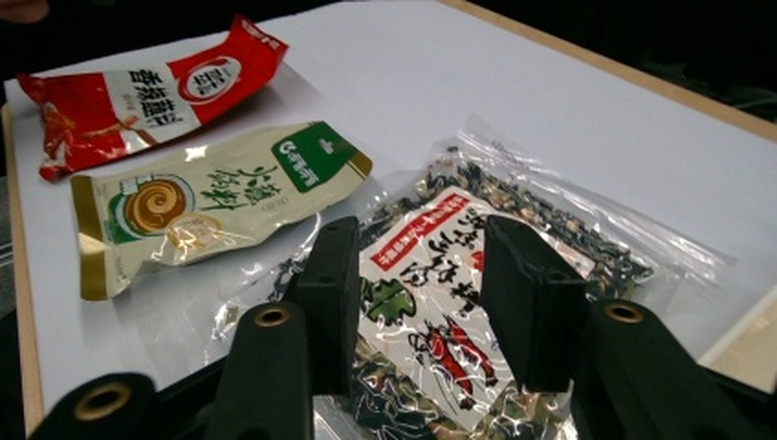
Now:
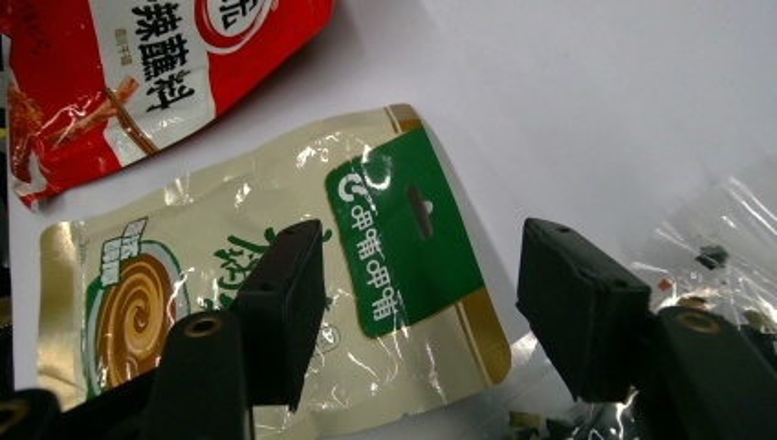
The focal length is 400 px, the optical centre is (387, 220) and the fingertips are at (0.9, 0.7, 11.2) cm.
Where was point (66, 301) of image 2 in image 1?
[93, 210]
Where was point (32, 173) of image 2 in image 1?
[57, 155]
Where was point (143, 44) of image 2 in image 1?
[143, 102]
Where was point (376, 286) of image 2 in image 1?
[306, 176]
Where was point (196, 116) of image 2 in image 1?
[187, 126]
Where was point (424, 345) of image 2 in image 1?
[333, 184]
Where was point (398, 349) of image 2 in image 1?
[319, 191]
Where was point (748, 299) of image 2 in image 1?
[466, 157]
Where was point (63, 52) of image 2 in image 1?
[86, 100]
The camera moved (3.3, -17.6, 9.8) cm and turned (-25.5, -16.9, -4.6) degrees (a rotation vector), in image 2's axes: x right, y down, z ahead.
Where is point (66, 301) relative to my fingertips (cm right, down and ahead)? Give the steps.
Match in image 1: (93, 210)
Lens distortion: small
With the camera's turn undone = (93, 210) rotated by (25.5, 16.9, 4.6) degrees = (233, 14)
Shift in y = 14 - 301 = -287 px
Pixels from centre = 14 - 220 = -206 px
Depth = (focal length * move down - pixels from centre * move ahead) / shift = (400 * (-17.6) - (-206) * 9.8) / (-287) = (-7040 - (-2018.8)) / (-287) = -5021.2 / (-287) = 17.5 cm
Right of the camera ≈ -14.2 cm
Down from the camera ≈ 3.6 cm
Offset = (right, down, depth) - fingertips = (-14.2, 3.6, 17.5) - (0.9, 0.7, 11.2) = (-15.1, 2.9, 6.3) cm
Would closing now pinch that exact spot? no
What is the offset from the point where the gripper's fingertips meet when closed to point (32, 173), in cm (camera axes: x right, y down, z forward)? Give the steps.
Match in image 1: (57, 155)
Lens distortion: small
With the camera's turn undone = (57, 155) rotated by (25.5, 16.9, 4.6) degrees = (194, -48)
Shift in y = -48 - 173 = -221 px
Pixels from centre = -48 - 220 = -268 px
Depth = (focal length * move down - pixels from centre * move ahead) / shift = (400 * (-17.6) - (-268) * 9.8) / (-221) = (-7040 - (-2626.4)) / (-221) = -4413.6 / (-221) = 20.0 cm
Right of the camera ≈ -18.0 cm
Down from the camera ≈ -2.4 cm
Offset = (right, down, depth) - fingertips = (-18.0, -2.4, 20.0) - (0.9, 0.7, 11.2) = (-18.9, -3.1, 8.8) cm
Would closing now pinch that exact spot? no
